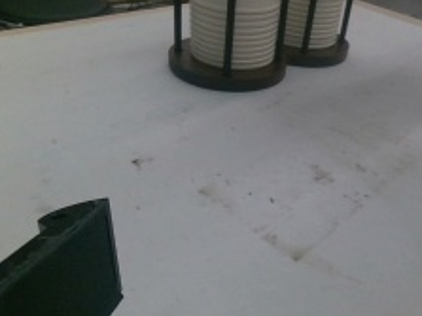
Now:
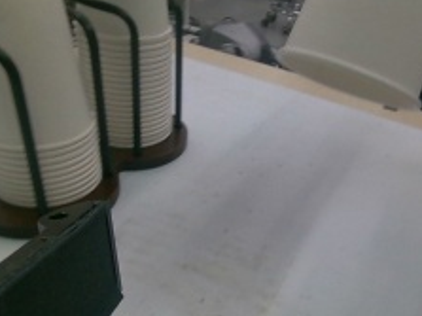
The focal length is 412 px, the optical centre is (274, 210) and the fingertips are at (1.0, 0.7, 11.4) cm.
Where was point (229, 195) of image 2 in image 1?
[380, 95]
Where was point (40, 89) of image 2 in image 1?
out of view
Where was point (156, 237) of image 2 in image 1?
[311, 107]
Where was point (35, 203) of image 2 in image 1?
[222, 63]
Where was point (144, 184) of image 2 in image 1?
[305, 76]
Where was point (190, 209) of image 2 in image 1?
[342, 96]
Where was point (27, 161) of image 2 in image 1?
[225, 22]
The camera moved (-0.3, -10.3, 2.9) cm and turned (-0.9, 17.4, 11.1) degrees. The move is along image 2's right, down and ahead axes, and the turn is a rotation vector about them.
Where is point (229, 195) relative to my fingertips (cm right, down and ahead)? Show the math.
Match in image 1: (380, 95)
Lens distortion: small
Without the rotation = (380, 95) rotated by (0.9, -17.4, -11.1) degrees = (229, 85)
Shift in y = 85 - 195 = -110 px
Pixels from centre = 85 - 210 = -125 px
Depth = (focal length × move down - pixels from centre × move ahead) / shift = (412 × (-10.3) - (-125) × 2.9) / (-110) = (-4243.6 - (-362.5)) / (-110) = -3881.1 / (-110) = 35.3 cm
Right of the camera = (x - centre x) × depth / focal length = (229 - 274) × 35.3 / 412 = -3.9 cm
Down from the camera = (y - centre y) × depth / focal length = (195 - 210) × 35.3 / 412 = -1.3 cm
From the fingertips = (right, down, depth) - fingertips = (-3.9, -1.3, 35.3) - (1.0, 0.7, 11.4) = (-4.9, -2.0, 23.9) cm
Would the fingertips close on that exact spot? no
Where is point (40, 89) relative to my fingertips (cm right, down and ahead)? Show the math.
Match in image 1: out of view, so can't triangulate
Depth by eye ≈ 24.5 cm
Right of the camera ≈ -14.1 cm
Down from the camera ≈ -7.2 cm
From the fingertips = (right, down, depth) - fingertips = (-14.1, -7.2, 24.5) - (1.0, 0.7, 11.4) = (-15.1, -7.9, 13.1) cm
Would the fingertips close on that exact spot? no
